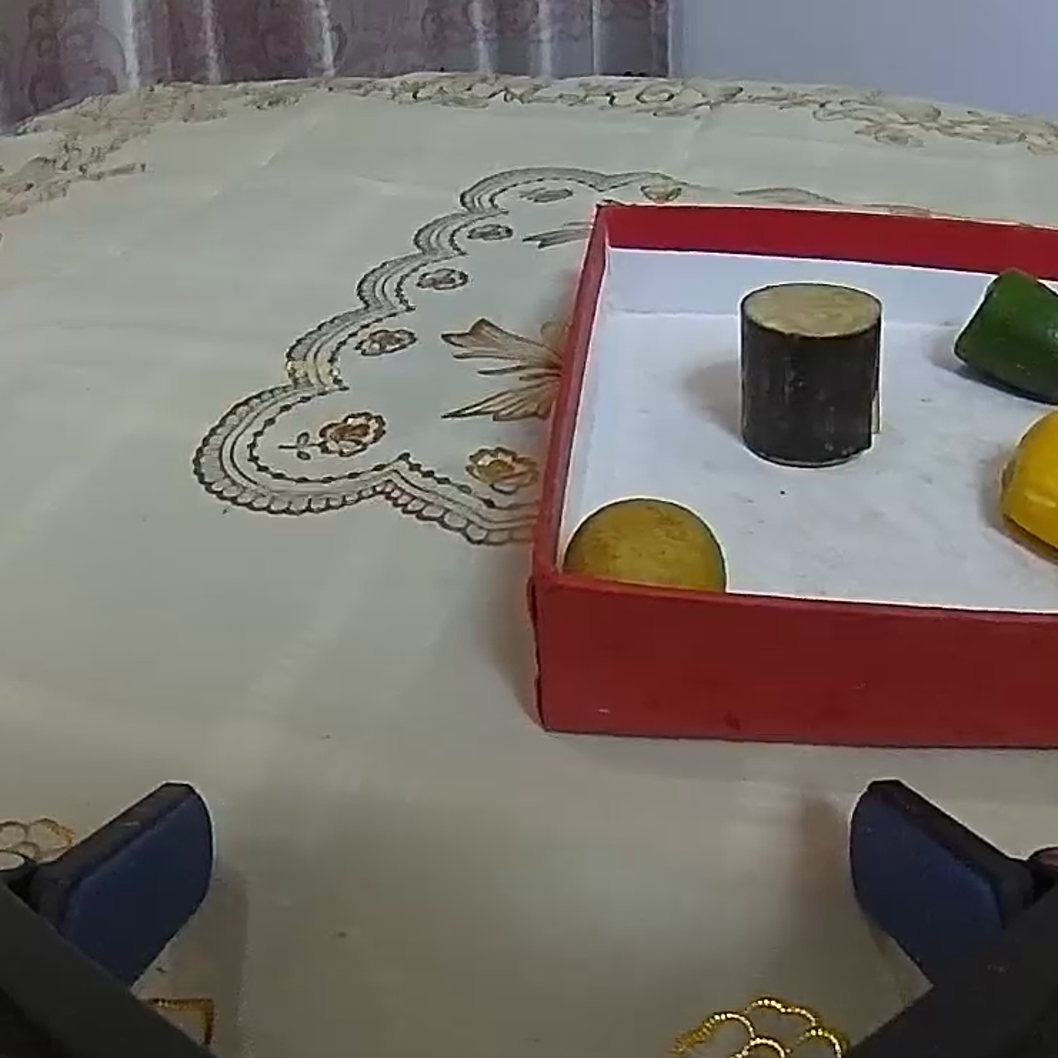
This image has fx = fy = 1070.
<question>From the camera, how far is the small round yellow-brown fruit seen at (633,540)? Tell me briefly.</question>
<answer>Approximately 18cm.</answer>
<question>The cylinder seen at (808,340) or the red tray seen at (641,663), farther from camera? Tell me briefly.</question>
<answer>The cylinder is further.</answer>
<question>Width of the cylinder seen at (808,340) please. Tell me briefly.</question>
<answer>It measures about 3cm.</answer>
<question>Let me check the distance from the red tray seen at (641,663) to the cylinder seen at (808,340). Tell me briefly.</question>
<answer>It's about 10cm.</answer>
